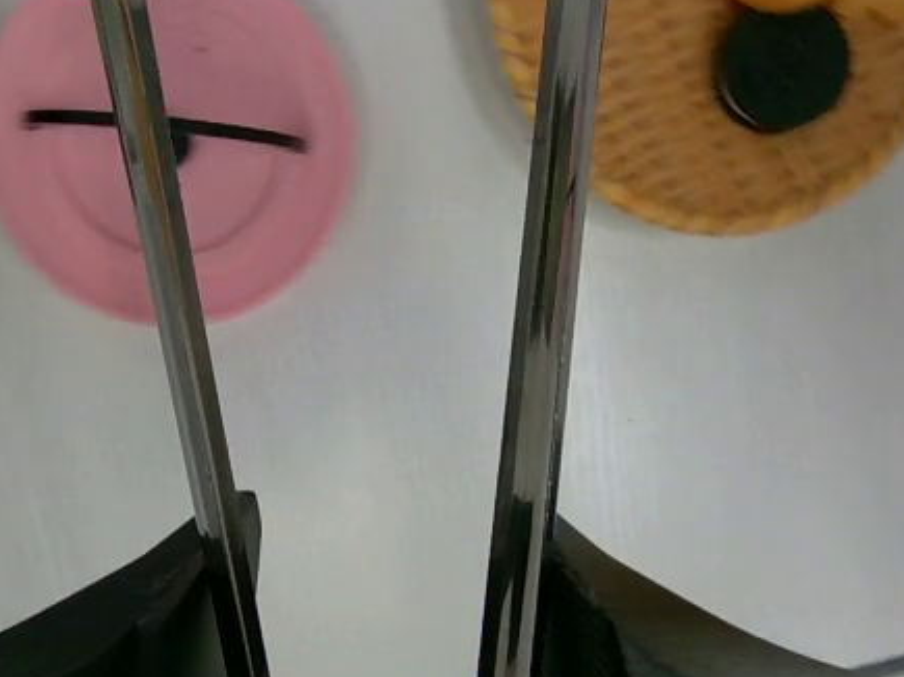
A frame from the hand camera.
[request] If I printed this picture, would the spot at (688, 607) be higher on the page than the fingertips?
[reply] No.
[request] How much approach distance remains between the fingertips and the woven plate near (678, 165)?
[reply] About 174 mm.
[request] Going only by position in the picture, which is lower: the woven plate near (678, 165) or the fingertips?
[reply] The fingertips.
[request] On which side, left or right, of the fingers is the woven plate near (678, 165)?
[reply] Right.
